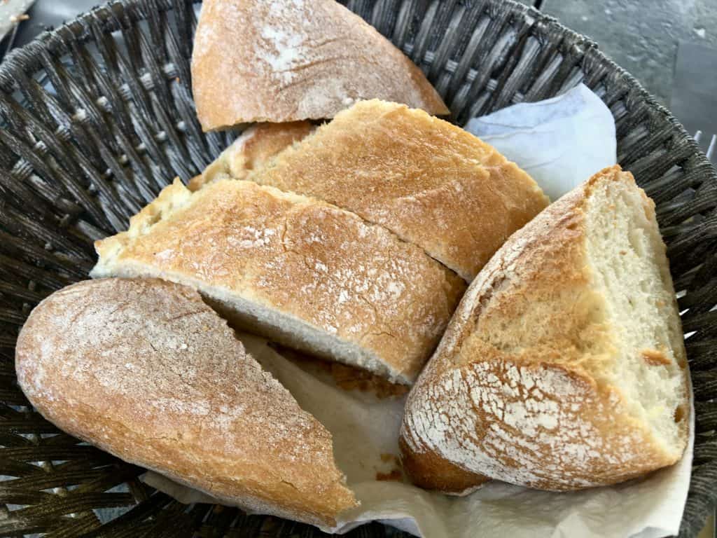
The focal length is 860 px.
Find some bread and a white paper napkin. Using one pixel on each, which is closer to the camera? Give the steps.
Bread: at (293, 273), depth ~ 27.1 cm
White paper napkin: at (554, 139), depth ~ 31.7 cm
Compare the depths: 27.1 < 31.7
Answer: bread
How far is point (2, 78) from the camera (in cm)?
31.1
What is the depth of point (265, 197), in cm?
27.9
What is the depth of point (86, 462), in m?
0.277
